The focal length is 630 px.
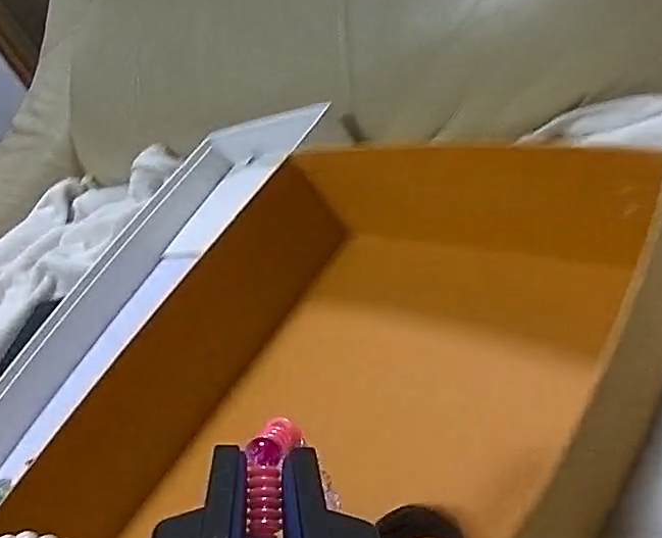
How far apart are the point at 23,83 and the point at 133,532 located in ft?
8.771

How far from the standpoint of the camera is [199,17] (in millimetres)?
524

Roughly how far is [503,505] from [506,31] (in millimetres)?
276

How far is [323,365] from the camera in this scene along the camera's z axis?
28.1 cm

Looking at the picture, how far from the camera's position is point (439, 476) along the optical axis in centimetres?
21.0

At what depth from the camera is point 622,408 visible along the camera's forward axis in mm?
157

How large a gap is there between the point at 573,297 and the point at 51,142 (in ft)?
2.356

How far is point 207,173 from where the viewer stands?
0.491 metres

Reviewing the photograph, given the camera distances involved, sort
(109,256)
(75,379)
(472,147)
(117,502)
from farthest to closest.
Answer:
(109,256), (75,379), (117,502), (472,147)

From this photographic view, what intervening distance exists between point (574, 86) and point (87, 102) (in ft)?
1.854

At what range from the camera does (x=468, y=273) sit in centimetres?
27.6

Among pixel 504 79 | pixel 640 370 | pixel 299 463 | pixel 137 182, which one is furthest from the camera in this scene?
pixel 137 182

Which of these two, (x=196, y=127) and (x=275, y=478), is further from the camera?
(x=196, y=127)

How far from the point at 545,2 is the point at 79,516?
37.1 centimetres

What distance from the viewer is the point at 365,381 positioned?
0.262 m

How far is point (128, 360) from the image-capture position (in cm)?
26.6

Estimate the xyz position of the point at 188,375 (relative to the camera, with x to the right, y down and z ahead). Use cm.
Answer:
(-6.7, 5.0, 28.8)

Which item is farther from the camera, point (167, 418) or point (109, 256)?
point (109, 256)

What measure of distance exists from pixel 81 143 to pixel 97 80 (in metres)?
0.093

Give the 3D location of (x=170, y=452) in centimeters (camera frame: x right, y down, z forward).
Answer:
(-7.6, 8.8, 28.4)

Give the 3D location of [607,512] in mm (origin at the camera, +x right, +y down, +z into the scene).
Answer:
(86, 72, 167)

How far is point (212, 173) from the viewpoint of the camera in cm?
49.4

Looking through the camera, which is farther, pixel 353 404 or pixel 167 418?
pixel 167 418
